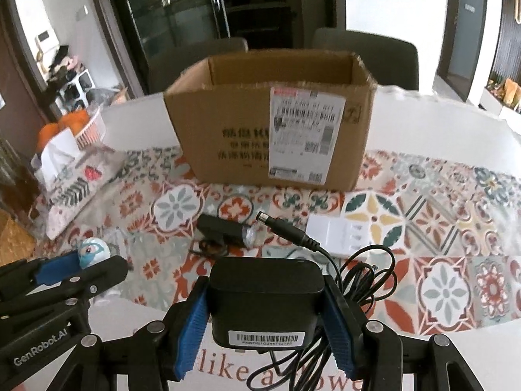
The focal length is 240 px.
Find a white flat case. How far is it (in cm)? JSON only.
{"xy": [338, 234], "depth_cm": 26.3}
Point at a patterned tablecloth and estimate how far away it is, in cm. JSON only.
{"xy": [455, 224], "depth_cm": 26.3}
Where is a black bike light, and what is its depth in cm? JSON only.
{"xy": [226, 234], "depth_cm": 27.0}
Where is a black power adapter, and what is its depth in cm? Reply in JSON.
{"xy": [265, 301], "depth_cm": 9.9}
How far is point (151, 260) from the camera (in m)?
0.290
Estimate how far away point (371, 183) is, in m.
0.321
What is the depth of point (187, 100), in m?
0.237
